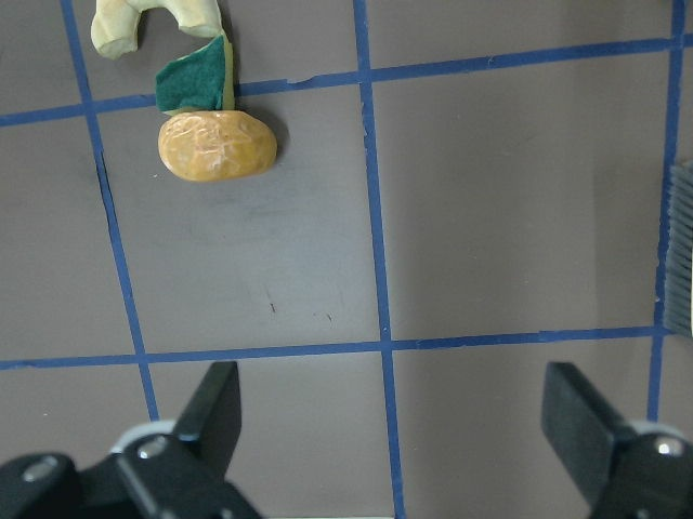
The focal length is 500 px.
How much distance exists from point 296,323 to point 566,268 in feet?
0.784

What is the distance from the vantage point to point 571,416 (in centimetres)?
12.1

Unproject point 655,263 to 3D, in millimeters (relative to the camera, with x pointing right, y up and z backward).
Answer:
(253, -4, -415)

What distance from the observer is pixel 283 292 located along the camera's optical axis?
448 mm

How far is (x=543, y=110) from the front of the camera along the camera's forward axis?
0.402 meters

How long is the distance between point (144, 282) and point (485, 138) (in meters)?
0.325

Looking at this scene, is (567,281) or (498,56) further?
(567,281)

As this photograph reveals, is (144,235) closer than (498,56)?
No

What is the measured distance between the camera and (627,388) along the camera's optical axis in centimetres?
43.6

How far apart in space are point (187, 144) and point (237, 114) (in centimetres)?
4.4

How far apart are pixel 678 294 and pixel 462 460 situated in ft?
0.771

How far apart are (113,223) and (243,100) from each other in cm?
16.3

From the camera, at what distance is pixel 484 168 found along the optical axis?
414 millimetres

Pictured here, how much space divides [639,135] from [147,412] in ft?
1.634

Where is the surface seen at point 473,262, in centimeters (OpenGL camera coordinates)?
(10.5, -0.3, -42.9)

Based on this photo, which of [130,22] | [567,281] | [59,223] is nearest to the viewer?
[130,22]

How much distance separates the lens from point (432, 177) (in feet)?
1.375

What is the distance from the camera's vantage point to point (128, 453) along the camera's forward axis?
0.312 feet

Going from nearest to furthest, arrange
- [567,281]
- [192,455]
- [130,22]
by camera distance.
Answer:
[192,455], [130,22], [567,281]

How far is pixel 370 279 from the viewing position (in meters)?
0.439

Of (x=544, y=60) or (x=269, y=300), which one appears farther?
(x=269, y=300)

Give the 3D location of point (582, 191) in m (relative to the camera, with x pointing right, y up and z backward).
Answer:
(0.189, 0.054, -0.411)

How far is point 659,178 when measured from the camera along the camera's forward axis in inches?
15.89
